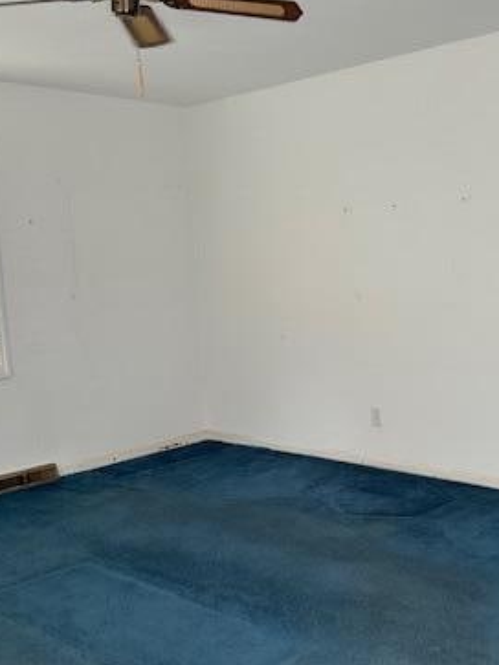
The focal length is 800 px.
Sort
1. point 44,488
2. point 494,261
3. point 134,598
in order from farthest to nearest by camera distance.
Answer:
1. point 44,488
2. point 494,261
3. point 134,598

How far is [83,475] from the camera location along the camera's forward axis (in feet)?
17.4

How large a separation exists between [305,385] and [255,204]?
4.22 feet

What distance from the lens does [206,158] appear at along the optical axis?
5.84 metres

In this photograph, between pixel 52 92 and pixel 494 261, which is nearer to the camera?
pixel 494 261

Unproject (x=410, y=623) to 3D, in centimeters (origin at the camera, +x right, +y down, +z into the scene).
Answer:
(60, 108, 289)

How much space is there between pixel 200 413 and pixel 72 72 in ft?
8.59

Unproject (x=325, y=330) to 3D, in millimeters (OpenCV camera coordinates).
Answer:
(498, -9, 5200)

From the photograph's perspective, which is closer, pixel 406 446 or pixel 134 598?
pixel 134 598

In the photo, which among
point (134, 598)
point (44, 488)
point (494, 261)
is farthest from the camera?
point (44, 488)

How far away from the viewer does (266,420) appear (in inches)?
225

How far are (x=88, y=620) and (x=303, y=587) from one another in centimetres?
87

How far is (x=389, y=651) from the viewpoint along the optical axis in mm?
2694

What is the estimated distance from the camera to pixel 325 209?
5.09 metres

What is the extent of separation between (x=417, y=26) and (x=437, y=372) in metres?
1.87

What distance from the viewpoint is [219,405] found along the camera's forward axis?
19.9 feet

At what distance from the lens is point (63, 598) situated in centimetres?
336

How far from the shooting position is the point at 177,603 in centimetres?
322

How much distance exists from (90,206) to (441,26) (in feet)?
8.43

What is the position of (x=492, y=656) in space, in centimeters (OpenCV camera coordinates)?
(82, 110, 260)

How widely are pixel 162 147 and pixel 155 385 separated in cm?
171

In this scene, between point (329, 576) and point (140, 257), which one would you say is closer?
point (329, 576)

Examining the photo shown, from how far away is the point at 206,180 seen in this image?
5862 millimetres
